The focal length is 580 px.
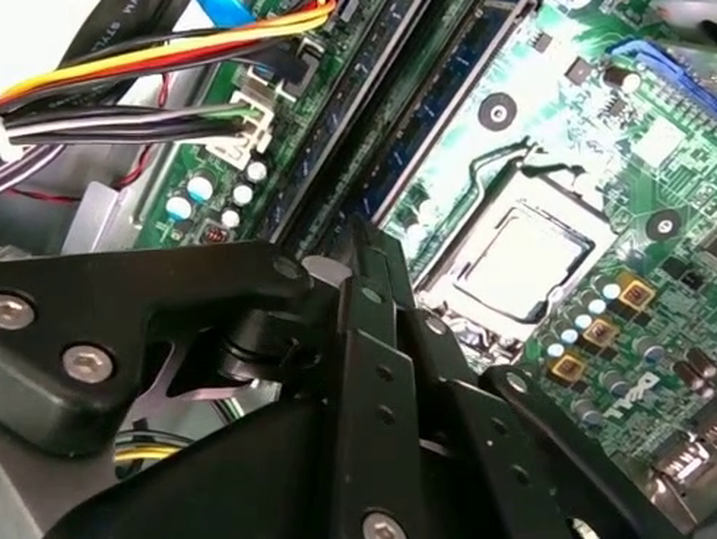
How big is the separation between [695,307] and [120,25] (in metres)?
0.215

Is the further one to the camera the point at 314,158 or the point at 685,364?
the point at 685,364

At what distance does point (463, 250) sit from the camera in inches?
7.82

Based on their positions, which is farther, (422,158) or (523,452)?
(422,158)

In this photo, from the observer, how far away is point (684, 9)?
14.3 cm

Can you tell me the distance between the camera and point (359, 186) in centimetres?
18.7

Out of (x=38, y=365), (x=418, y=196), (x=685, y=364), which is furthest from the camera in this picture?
(x=685, y=364)

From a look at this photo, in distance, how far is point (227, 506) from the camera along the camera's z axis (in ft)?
0.223

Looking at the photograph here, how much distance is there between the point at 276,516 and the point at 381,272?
81mm

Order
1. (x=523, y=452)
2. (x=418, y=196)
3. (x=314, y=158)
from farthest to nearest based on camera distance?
(x=418, y=196)
(x=314, y=158)
(x=523, y=452)

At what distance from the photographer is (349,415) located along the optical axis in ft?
0.268

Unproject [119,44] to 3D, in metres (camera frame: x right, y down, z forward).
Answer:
(-0.050, -0.047, 0.118)

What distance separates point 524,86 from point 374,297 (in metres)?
0.095

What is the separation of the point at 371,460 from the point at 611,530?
0.166ft

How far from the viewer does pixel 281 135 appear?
0.176 meters

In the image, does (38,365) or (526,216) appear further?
(526,216)

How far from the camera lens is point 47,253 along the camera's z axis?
205 millimetres

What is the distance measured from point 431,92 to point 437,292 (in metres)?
0.068

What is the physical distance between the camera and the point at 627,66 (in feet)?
0.581

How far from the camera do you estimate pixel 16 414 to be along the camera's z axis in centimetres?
6.8

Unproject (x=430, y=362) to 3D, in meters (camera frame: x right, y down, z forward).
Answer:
(0.014, 0.019, 0.115)

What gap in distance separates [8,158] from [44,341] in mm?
73

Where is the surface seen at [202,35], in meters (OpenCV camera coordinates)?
(-0.033, -0.050, 0.123)
